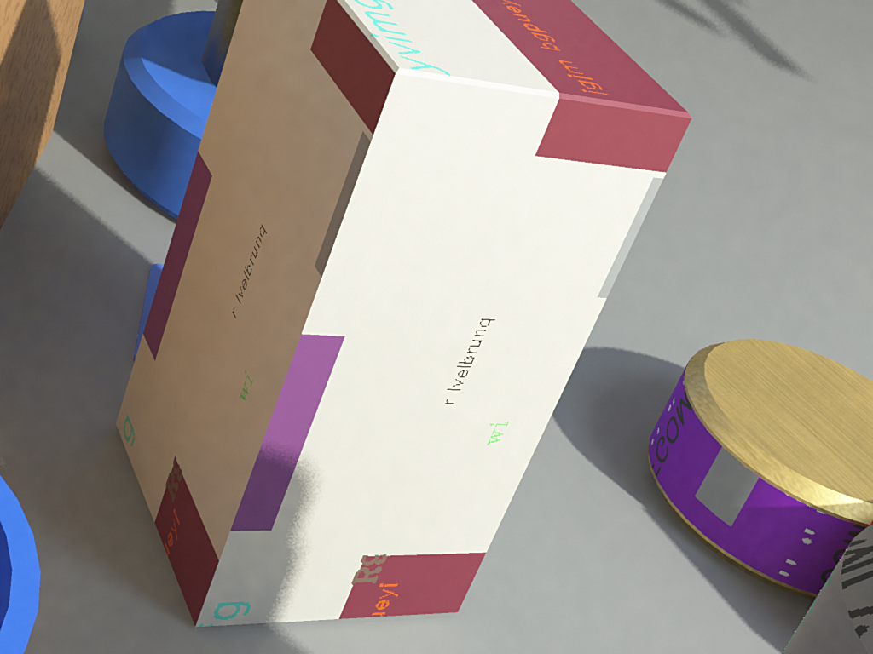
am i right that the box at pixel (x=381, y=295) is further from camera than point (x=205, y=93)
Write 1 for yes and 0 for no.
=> 0
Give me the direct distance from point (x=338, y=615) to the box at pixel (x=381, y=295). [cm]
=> roughly 9.0 cm
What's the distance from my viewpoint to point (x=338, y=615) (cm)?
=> roughly 35.0 cm
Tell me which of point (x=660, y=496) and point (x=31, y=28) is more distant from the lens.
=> point (x=660, y=496)
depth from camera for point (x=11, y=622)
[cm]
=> roughly 16.0 cm
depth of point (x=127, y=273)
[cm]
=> roughly 44.4 cm
